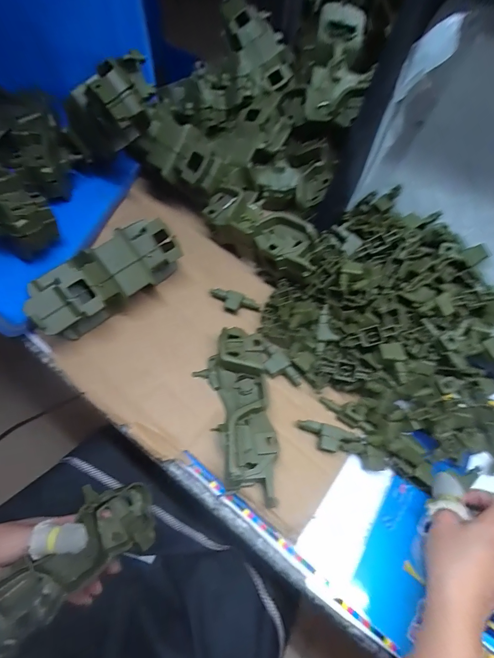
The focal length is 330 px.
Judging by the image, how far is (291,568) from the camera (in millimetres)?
291

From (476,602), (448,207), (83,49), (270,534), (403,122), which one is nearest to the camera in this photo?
(476,602)

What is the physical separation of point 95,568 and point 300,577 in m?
0.207

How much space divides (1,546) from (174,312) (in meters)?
0.285

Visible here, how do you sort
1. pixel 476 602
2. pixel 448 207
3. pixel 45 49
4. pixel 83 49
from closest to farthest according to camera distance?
pixel 476 602
pixel 448 207
pixel 83 49
pixel 45 49

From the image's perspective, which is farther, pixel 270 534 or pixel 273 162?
pixel 273 162

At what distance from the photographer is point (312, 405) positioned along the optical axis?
14.62 inches

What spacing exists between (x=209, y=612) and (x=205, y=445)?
0.640ft

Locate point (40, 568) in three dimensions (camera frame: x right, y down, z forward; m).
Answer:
(-0.197, 0.229, 0.313)

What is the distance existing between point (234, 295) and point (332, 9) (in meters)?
0.488

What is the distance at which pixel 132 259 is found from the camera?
14.79 inches

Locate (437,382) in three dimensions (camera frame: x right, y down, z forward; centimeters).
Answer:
(21.2, 6.0, 36.6)

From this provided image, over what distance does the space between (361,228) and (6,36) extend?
678 mm

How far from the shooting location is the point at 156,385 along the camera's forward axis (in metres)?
0.369

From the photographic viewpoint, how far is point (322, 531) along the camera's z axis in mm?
307

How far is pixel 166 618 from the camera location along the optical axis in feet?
1.161

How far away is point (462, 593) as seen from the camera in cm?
23.9

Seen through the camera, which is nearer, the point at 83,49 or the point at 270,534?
the point at 270,534

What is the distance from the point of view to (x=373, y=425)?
0.355 metres

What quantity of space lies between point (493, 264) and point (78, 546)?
1.790ft

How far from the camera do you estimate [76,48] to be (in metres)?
0.492

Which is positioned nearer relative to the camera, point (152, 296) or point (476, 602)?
point (476, 602)

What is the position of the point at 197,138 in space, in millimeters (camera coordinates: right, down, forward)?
(-63, -243, 417)
